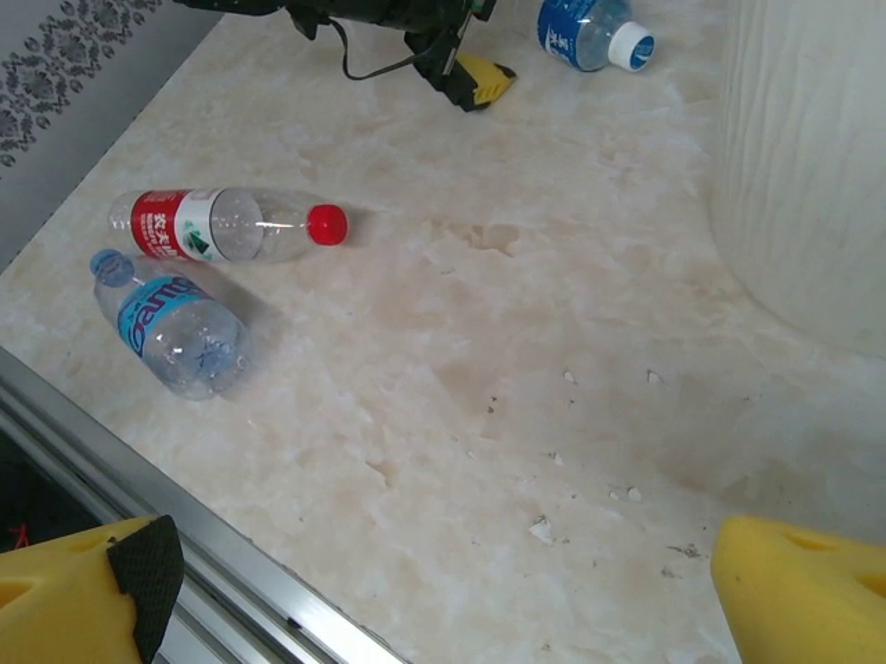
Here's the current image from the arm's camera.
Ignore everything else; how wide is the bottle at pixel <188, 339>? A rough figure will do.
6 cm

